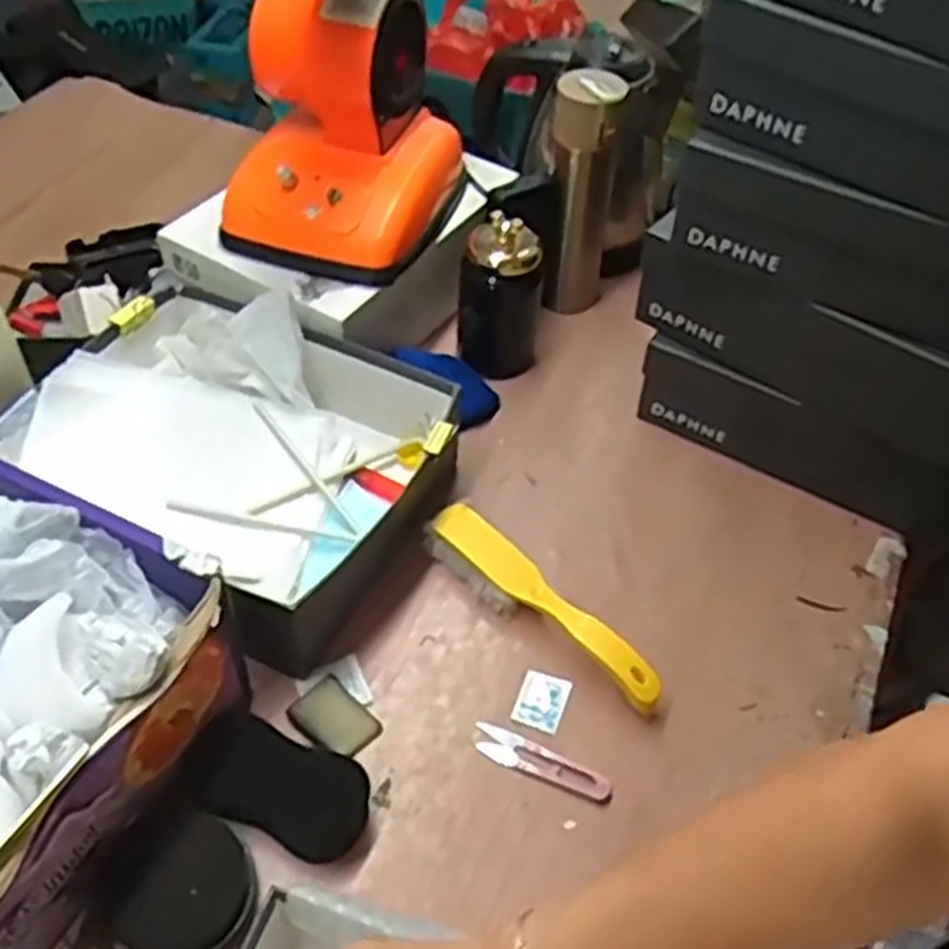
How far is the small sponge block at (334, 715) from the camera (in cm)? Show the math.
Edge pixels: (305, 692), (362, 749)
Actual span across the line of sight: about 6.0 cm
Apparent span = sqrt((362 - 305)^2 + (749 - 692)^2) = 81 px
Focal length: about 970 px
Depth = focal length * actual span / apparent span = 970 * 6.0 / 81 = 71.9 cm
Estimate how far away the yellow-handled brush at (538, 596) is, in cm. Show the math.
Edge pixels: (440, 511), (658, 701)
Actual span across the line of sight: about 22.7 cm
Apparent span = sqrt((658 - 440)^2 + (701 - 511)^2) = 289 px
Depth = focal length * actual span / apparent span = 970 * 22.7 / 289 = 76.2 cm
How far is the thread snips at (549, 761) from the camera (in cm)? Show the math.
Edge pixels: (480, 737), (612, 793)
Actual span across the line of sight: about 10.4 cm
Apparent span = sqrt((612 - 480)^2 + (793 - 737)^2) = 143 px
Depth = focal length * actual span / apparent span = 970 * 10.4 / 143 = 70.5 cm
